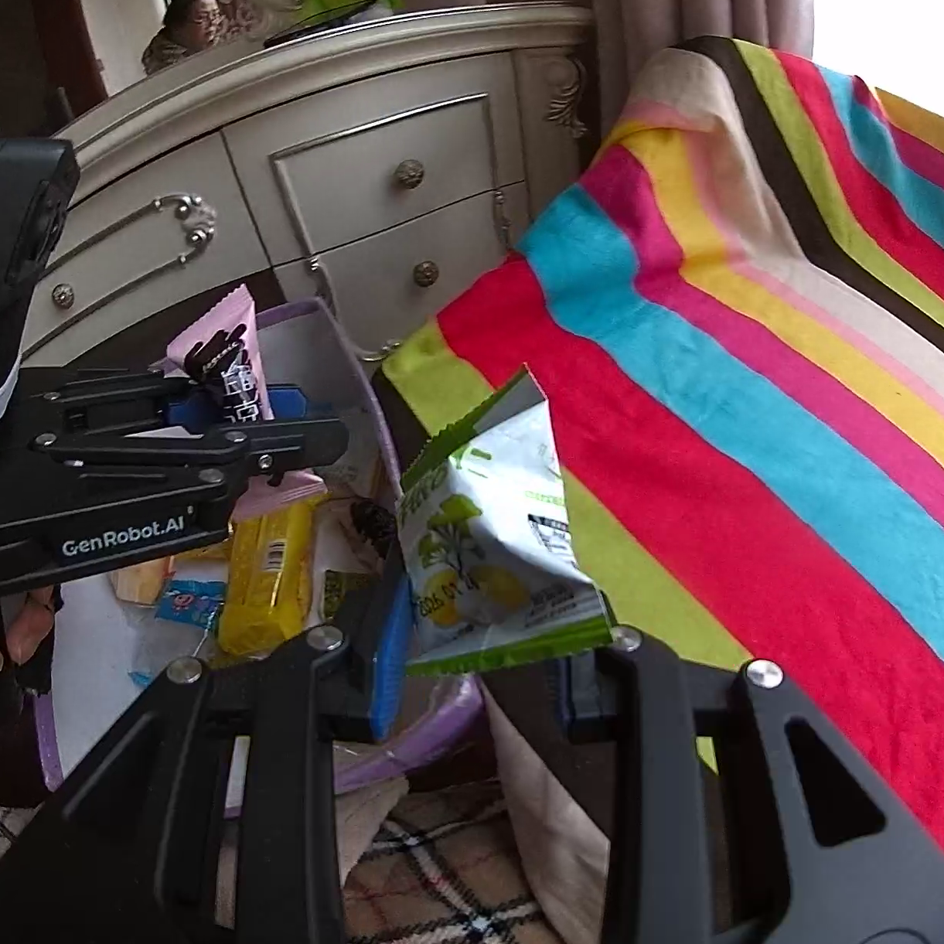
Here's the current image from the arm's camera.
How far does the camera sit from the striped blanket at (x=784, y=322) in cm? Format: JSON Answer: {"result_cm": 26.7}
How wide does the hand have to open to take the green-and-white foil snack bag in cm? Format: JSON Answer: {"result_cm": 3.7}
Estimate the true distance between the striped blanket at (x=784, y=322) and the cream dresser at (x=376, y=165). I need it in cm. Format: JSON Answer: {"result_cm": 35.6}
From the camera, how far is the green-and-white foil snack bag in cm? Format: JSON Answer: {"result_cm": 8.8}
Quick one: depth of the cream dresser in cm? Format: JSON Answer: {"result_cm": 37.6}
